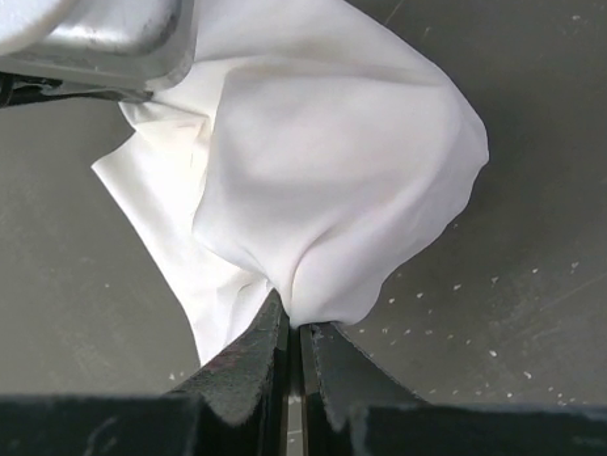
For this photo, is point <193, 317> or point <526, 16> closer to the camera?
Answer: point <526, 16>
Compute the depth of point <106, 296> in camera coordinates. [inches]
Answer: 10.0
What's the depth of point <76, 311> in this frame? [inches]
Answer: 10.2
Along the viewing direction, how far away is point <359, 138>? [inches]
Answer: 5.5
More than 2 inches between the camera and point <399, 190>? Answer yes or no.
Answer: yes
At what distance from the camera does point <355, 229> appear? [inches]
Answer: 5.2
I'd like to know the distance between point <193, 317> and point <76, 311>. [inches]
Answer: 2.7
